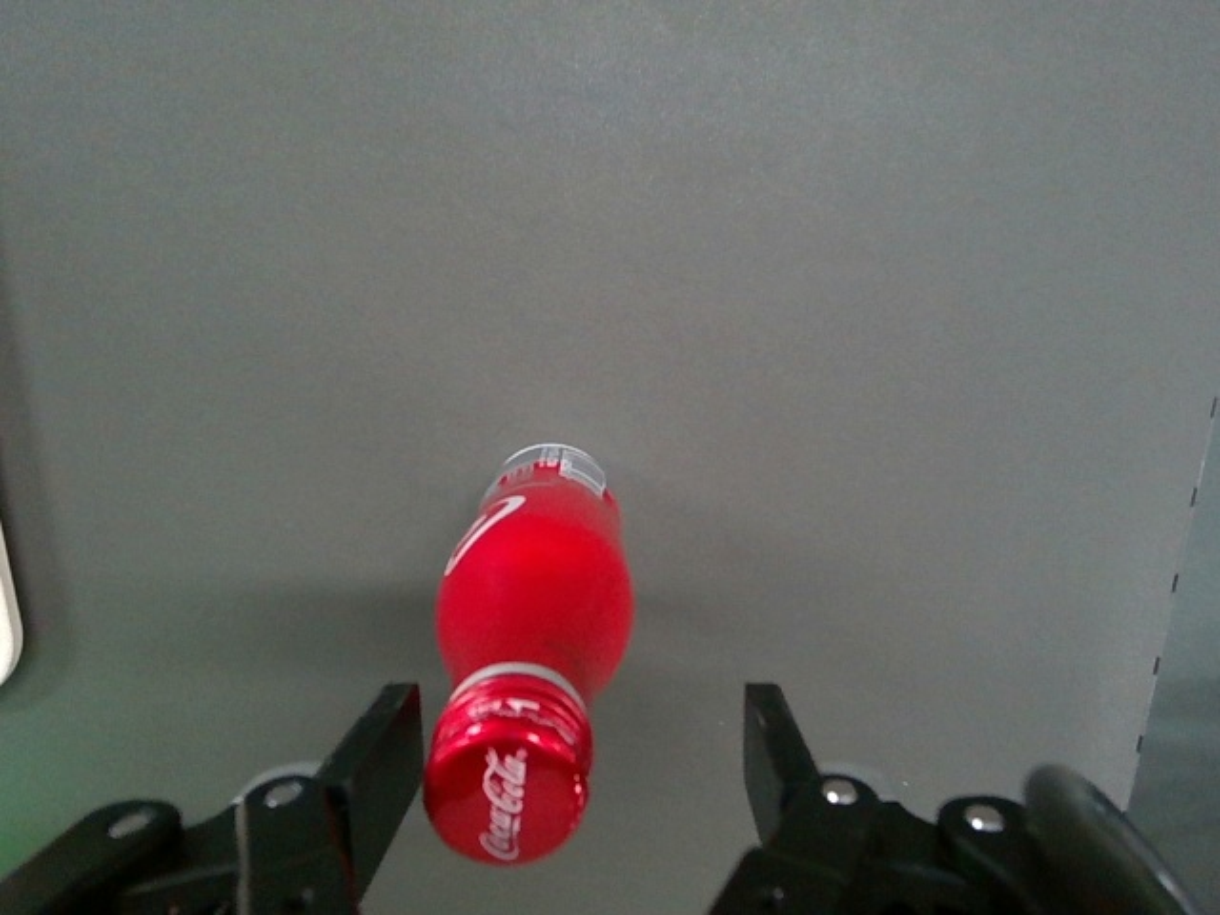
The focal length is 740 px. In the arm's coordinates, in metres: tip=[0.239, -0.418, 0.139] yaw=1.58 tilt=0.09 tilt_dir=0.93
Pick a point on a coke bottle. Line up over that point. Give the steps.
Coke bottle: at (530, 650)
Where the gripper would land: (572, 710)
Error right in the picture ≈ -0.008 m
Error up in the picture ≈ 0.017 m
Picture right, in the arm's axes = (cos(yaw), sin(yaw)) = (cos(1.58), sin(1.58)) = (-0.009, 1.000)
Picture up, in the arm's axes = (-sin(yaw), cos(yaw)) = (-1.000, -0.009)
Move = error right × picture right + error up × picture up = -0.008 × (-0.009, 1.000) + 0.017 × (-1.000, -0.009) = (-0.017, -0.008) m
Target = tip + move = (0.239, -0.418) + (-0.017, -0.008) = (0.222, -0.426) m
Length of the move = √((-0.017)² + (-0.008)²) = 0.019 m
Lined up already (within 0.02 m)? 0.019 < 0.02, so yes
